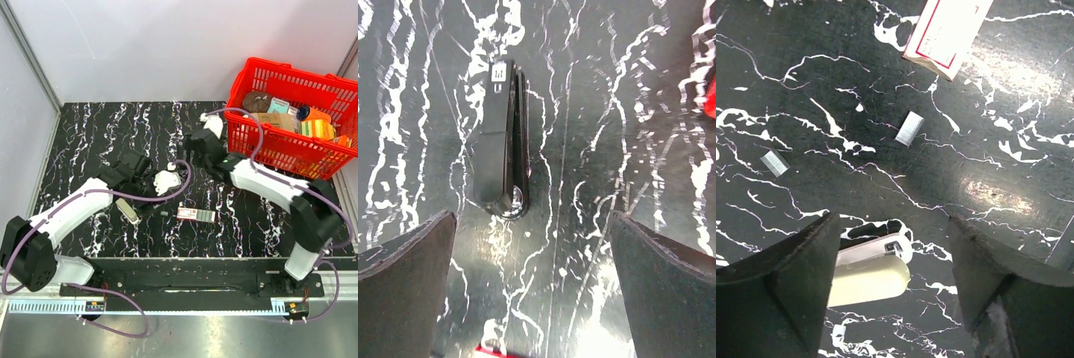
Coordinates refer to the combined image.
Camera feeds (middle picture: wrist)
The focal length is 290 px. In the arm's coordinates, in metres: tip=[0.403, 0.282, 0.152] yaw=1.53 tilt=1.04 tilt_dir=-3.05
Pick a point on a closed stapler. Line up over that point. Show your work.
Closed stapler: pixel (502, 141)
Where the gripper would land: (564, 224)
Error right in the picture: about -0.042 m
Error up in the picture: about 0.064 m
Picture right, in the arm's axes = (cos(yaw), sin(yaw)) = (cos(1.53), sin(1.53)) = (0.041, 0.999)
Picture up, in the arm's axes = (-sin(yaw), cos(yaw)) = (-0.999, 0.041)
Move = error right * picture right + error up * picture up = -0.042 * (0.041, 0.999) + 0.064 * (-0.999, 0.041) = (-0.066, -0.039) m
New position = tip + move = (0.403, 0.282) + (-0.066, -0.039) = (0.337, 0.243) m
Distance to move = sqrt((-0.066)^2 + (-0.039)^2) = 0.077 m
Lined up before the move (within 0.02 m)? 0.077 >= 0.02, so no
